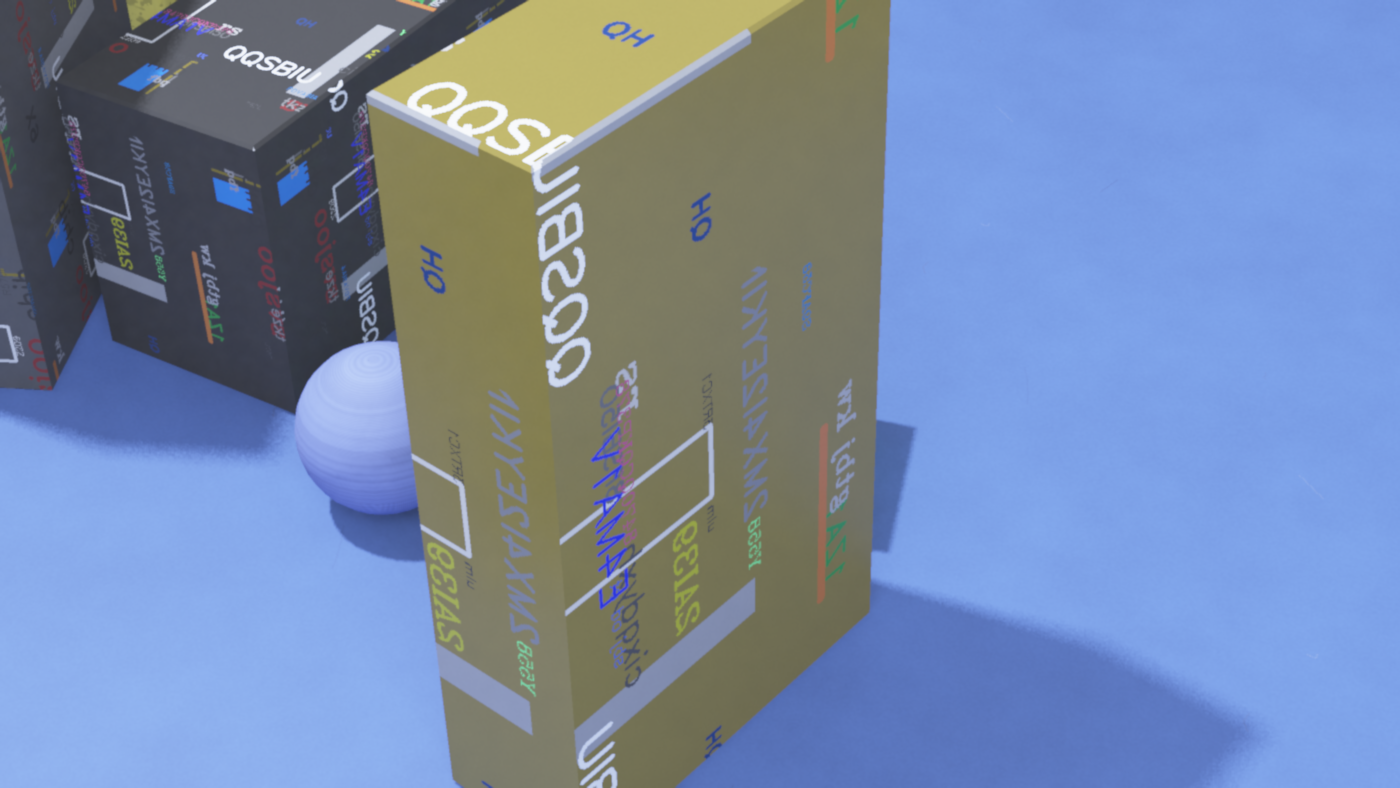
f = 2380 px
The distance from the camera to the box at pixel 247,178 is 0.541 metres.
Measured from the camera, the ball at pixel 358,430 is 0.529 metres away.
Comparing the spot at pixel 272,153 and the spot at pixel 828,243, the smaller distance from the camera belongs to the spot at pixel 828,243.
As far as I can tell, the spot at pixel 1101,516 is 0.550 metres from the camera.
From the box at pixel 247,178 to the spot at pixel 272,153 it is 0.008 metres.
